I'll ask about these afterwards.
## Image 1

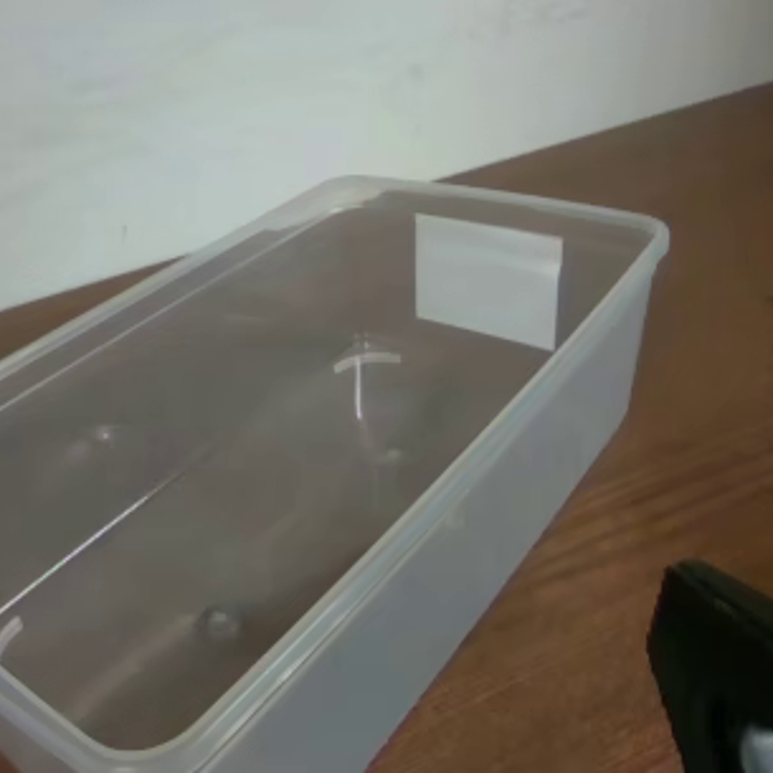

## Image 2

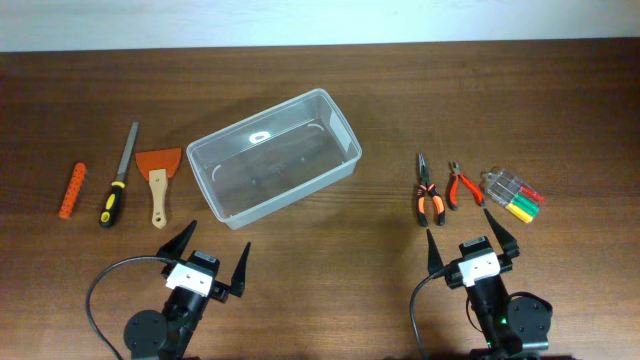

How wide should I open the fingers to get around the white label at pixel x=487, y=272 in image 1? 3.0in or so.
